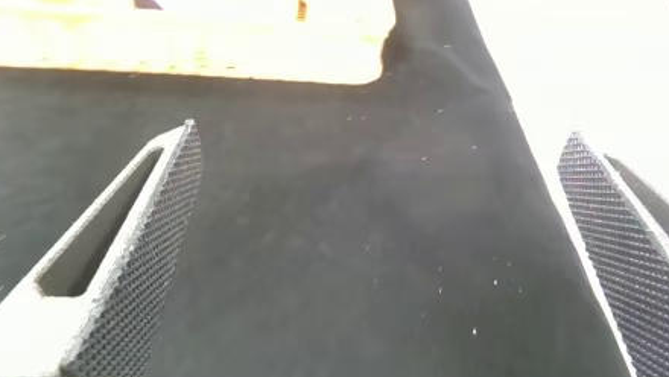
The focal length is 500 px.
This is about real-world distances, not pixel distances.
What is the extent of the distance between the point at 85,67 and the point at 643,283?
48.6cm

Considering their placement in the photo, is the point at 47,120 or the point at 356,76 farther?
the point at 356,76

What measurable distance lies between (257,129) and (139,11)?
14.1cm

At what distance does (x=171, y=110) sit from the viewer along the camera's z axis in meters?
0.44

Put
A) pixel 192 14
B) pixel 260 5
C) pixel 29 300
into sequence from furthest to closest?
pixel 260 5, pixel 192 14, pixel 29 300

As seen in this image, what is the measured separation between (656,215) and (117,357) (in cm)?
10.8

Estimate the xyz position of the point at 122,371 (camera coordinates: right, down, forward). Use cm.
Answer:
(-3.7, 3.2, 8.9)

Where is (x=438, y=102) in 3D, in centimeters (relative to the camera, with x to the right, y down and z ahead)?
(10.4, -8.6, 48.8)

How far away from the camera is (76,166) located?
397 mm

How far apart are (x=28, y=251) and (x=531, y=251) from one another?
0.38 meters

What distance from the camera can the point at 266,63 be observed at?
46.7 cm

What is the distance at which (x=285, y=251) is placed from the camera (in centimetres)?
37.1

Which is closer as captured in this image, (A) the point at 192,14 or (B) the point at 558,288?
(B) the point at 558,288

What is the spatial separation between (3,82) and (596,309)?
20.99 inches

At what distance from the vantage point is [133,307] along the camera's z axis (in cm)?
9.3

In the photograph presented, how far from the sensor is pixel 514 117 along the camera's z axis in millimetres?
487

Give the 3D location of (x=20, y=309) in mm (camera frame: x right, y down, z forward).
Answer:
(-51, 19, 81)

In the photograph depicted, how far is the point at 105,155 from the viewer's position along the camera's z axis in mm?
406

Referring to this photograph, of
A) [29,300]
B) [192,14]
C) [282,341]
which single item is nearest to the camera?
[29,300]

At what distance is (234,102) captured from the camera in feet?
1.50

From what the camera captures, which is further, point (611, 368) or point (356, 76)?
point (356, 76)

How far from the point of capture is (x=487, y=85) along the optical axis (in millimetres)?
513

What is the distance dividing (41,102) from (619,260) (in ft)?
1.52
